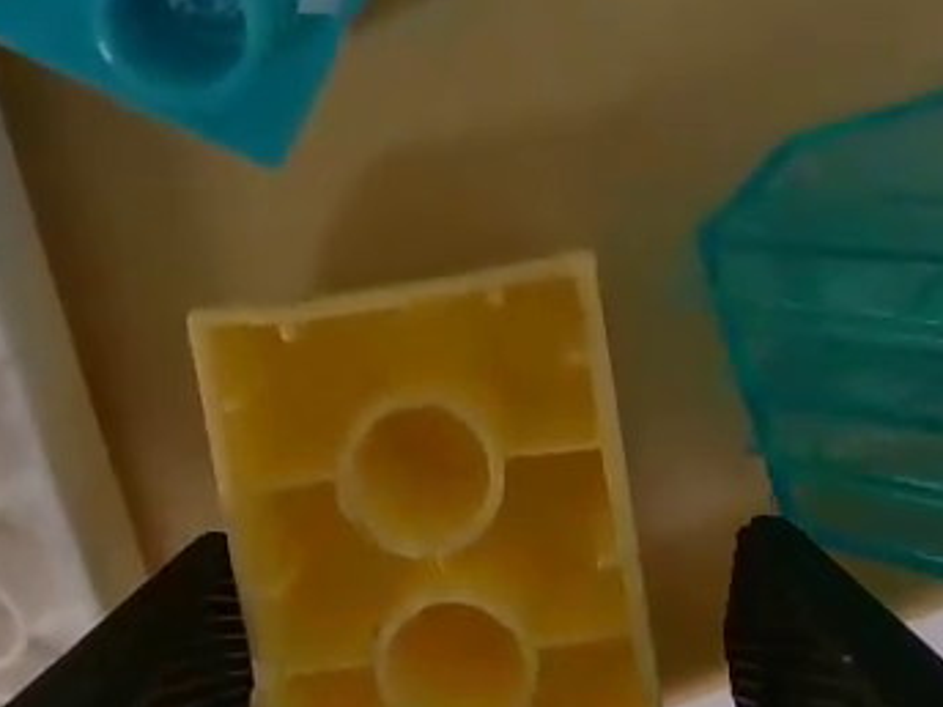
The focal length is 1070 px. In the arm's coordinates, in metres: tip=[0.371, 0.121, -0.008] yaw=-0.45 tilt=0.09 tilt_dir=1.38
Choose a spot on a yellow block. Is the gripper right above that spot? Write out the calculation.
Yellow block: pixel (445, 560)
Where the gripper would land: (494, 587)
Offset right in the image ≈ -0.003 m
Offset up in the image ≈ 0.012 m
Image right, in the arm's axes = (cos(yaw), sin(yaw)) = (cos(-0.45), sin(-0.45)) = (0.900, -0.435)
Image up, in the arm's axes = (-sin(yaw), cos(yaw)) = (0.435, 0.900)
Move = offset right · image right + offset up · image up = -0.003 · (0.900, -0.435) + 0.012 · (0.435, 0.900) = (0.003, 0.012) m
Goal = tip + move = (0.371, 0.121) + (0.003, 0.012) = (0.374, 0.133) m
Distance to move = √(0.003² + 0.012²) = 0.012 m
Lined up (within 0.02 m)? 0.012 < 0.02, so yes
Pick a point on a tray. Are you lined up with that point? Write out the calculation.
Tray: pixel (686, 12)
Where the gripper would land: (494, 587)
Offset right in the image ≈ 0.016 m
Offset up in the image ≈ 0.048 m
Image right, in the arm's axes = (cos(yaw), sin(yaw)) = (cos(-0.45), sin(-0.45)) = (0.900, -0.435)
Image up, in the arm's axes = (-sin(yaw), cos(yaw)) = (0.435, 0.900)
Move = offset right · image right + offset up · image up = 0.016 · (0.900, -0.435) + 0.048 · (0.435, 0.900) = (0.035, 0.036) m
Goal = tip + move = (0.371, 0.121) + (0.035, 0.036) = (0.406, 0.157) m
Distance to move = √(0.035² + 0.036²) = 0.050 m
Lined up (within 0.02 m)? 0.050 ≥ 0.02, so no
